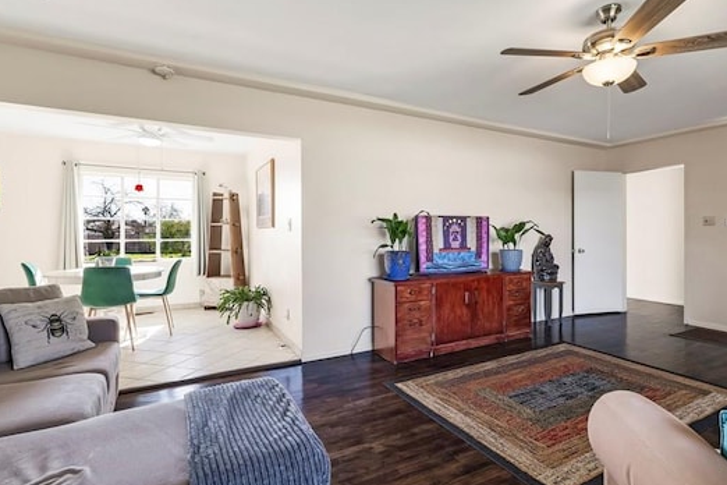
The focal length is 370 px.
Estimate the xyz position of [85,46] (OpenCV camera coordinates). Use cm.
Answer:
(-186, -133, 268)

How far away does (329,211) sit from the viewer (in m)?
3.67

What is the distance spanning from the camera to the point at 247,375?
11.0 ft

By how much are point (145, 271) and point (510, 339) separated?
4.10 meters

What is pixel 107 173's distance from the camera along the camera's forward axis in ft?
19.0

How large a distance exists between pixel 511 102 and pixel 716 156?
9.49 ft

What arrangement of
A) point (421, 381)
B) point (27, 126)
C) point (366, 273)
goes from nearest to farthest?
point (421, 381), point (366, 273), point (27, 126)

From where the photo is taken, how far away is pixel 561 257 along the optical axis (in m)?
5.03

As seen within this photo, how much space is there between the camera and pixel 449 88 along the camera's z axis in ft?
10.9

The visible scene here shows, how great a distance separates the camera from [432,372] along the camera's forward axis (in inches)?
127

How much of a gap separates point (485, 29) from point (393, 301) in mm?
2296

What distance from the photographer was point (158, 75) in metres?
2.99

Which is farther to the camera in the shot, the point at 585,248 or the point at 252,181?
the point at 252,181

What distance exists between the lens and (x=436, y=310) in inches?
144

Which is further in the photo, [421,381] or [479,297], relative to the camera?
[479,297]

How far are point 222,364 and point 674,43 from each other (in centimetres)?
405

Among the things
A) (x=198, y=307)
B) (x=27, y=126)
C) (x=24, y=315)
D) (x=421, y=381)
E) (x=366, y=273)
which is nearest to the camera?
(x=24, y=315)

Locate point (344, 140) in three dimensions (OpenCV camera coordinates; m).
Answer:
(-0.17, -1.01, 3.70)

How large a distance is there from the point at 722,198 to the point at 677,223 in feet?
6.09

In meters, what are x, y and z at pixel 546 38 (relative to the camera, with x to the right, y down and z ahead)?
(1.24, -1.38, 2.40)

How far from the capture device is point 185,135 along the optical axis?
5113 mm

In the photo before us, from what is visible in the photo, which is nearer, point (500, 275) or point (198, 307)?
point (500, 275)

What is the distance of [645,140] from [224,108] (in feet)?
17.8
